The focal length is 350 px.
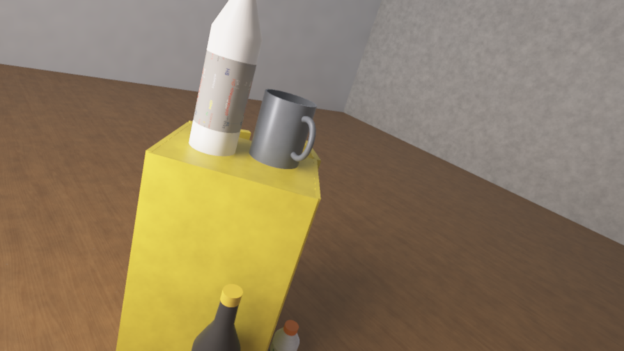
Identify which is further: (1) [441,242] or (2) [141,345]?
(1) [441,242]

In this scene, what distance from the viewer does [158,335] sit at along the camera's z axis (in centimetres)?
60.9

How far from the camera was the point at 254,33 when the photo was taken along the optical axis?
19.89 inches

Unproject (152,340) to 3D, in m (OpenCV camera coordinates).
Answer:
(-0.279, 0.289, 0.612)

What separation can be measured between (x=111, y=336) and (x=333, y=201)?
3.769ft

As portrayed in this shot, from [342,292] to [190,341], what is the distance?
569 mm

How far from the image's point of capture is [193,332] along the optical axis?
0.608 metres

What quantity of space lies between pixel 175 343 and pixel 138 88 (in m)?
2.368

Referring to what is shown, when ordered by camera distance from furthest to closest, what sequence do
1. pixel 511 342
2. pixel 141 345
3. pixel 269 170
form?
pixel 511 342
pixel 141 345
pixel 269 170

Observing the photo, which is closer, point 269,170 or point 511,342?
point 269,170

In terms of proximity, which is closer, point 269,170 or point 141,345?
point 269,170

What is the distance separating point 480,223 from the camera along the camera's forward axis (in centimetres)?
210.7

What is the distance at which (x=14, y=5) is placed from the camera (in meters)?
2.024

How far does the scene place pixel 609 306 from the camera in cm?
158.6

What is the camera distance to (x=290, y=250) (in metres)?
0.552

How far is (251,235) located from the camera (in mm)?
540

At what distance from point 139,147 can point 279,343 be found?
1.246 m

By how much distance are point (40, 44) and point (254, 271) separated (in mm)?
2473

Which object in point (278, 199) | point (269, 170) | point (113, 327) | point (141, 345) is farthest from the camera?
point (113, 327)

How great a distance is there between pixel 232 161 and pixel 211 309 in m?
0.255

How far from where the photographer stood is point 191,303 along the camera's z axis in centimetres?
58.5

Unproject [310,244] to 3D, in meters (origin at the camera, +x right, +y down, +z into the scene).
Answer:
(-0.006, 0.256, 1.290)

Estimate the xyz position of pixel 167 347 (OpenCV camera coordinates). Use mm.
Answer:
(-256, 305, 619)
